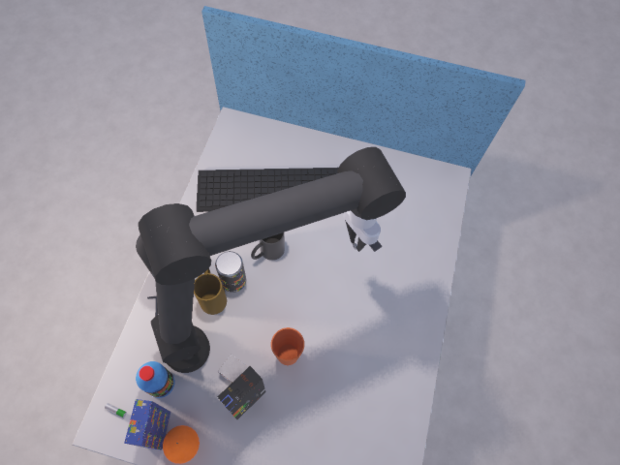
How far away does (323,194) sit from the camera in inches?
31.79

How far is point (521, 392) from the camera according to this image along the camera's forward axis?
1.854 m

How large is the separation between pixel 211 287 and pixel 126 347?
24.8cm

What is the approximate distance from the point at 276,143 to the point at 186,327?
27.36 inches

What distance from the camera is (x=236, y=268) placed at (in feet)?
3.994

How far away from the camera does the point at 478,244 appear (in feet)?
6.906

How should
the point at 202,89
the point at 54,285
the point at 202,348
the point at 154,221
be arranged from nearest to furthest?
the point at 154,221, the point at 202,348, the point at 54,285, the point at 202,89

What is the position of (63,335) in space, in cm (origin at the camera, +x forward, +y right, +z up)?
(188.3, -90.6, -37.9)

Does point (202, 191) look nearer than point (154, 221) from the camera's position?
No

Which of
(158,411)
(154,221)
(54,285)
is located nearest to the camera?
(154,221)

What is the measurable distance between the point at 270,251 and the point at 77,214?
1167mm

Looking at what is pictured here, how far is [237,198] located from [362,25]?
5.275 ft

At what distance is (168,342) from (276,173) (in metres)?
0.591

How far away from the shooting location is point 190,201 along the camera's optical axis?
1.430 m

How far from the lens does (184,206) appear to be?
2.517 feet

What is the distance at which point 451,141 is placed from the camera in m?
1.429

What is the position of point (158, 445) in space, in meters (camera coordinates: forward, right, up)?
(1.114, -0.330, -0.463)

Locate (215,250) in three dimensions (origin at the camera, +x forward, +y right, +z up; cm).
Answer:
(76.7, -14.1, -2.7)

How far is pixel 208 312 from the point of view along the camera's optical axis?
4.187 ft

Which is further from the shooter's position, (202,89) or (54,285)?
(202,89)

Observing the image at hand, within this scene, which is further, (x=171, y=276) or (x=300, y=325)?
(x=300, y=325)

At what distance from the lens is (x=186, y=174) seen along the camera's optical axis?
2.198 meters

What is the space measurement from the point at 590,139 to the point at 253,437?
206.0 centimetres
